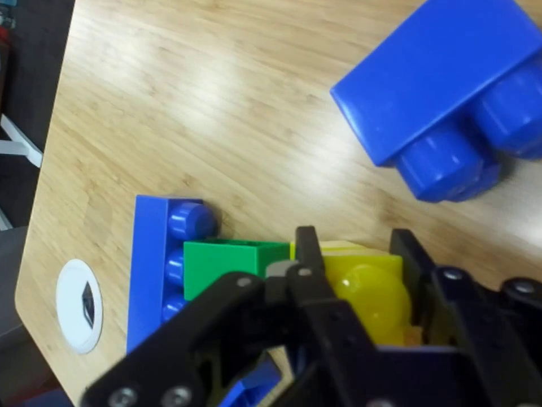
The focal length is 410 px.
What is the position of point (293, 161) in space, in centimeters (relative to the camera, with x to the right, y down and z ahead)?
(1.4, -2.5, 25.0)

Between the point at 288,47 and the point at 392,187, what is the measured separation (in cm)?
10.9

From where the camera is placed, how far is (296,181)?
24.9cm

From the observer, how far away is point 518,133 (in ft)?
0.41

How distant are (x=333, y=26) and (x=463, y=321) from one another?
18.6cm

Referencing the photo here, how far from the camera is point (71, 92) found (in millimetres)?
426

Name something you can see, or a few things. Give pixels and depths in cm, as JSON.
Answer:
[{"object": "studded blue brick", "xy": [149, 266], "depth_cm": 28.2}, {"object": "yellow brick", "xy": [369, 294], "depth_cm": 13.8}, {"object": "two-by-two blue brick", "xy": [442, 73], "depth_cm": 13.8}, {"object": "green brick", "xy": [222, 263], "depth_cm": 24.1}]

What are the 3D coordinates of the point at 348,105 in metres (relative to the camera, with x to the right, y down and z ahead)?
(0.030, -0.038, 0.161)

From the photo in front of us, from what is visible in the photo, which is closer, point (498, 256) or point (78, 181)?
point (498, 256)

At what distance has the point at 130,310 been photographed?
0.30 m

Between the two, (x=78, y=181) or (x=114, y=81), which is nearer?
(x=114, y=81)

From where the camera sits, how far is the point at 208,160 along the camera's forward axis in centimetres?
29.9

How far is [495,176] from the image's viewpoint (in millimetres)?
170

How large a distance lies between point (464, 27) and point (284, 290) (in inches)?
4.03

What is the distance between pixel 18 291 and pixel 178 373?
0.54m

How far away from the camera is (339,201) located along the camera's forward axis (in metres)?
0.23

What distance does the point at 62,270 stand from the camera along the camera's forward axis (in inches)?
17.62
